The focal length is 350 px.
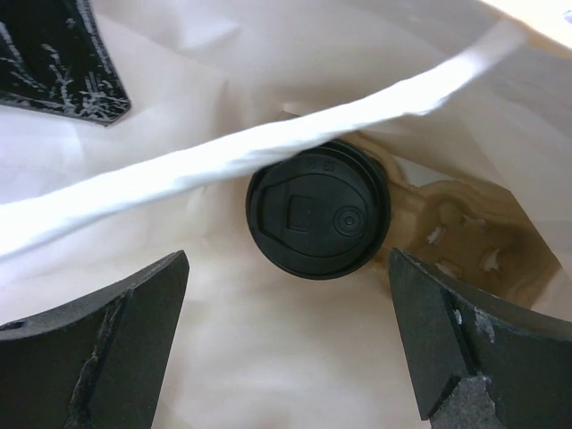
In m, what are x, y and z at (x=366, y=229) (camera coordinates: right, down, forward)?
(0.041, 0.007, 0.191)

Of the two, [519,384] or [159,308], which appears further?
[159,308]

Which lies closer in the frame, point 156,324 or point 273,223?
point 156,324

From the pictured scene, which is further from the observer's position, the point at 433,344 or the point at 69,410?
the point at 433,344

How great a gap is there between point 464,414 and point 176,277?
10.2cm

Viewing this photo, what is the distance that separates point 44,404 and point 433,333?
96 millimetres

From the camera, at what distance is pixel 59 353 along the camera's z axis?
0.067 m

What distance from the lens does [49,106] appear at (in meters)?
0.105

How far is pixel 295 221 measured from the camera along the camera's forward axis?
0.202 m

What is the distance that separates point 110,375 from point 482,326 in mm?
89

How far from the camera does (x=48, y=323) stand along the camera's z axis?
2.90 inches

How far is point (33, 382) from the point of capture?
0.061 meters

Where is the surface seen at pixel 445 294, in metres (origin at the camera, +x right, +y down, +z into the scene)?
(0.043, 0.022, 0.098)

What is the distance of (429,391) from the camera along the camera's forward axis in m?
0.105

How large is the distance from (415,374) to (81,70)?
5.76 inches

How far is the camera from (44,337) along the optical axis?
0.209 feet

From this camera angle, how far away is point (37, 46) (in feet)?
0.313
